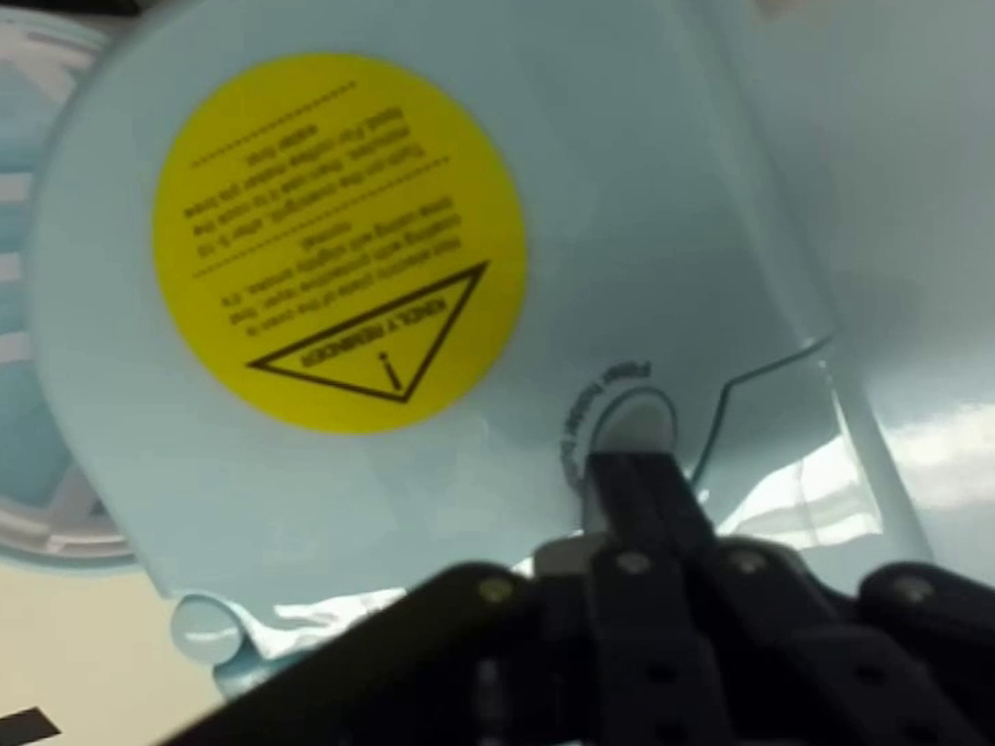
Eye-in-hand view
(1) Between the round pale button near (636, 418) and the yellow round sticker near (340, 241), what's the distance? (in centimeters) Roughly is fine. Say it as you would aloud.
Solution: Six centimetres
(2) Can the hand, opened 13 centimetres, get around the yellow round sticker? (Y/N)
Solution: Y
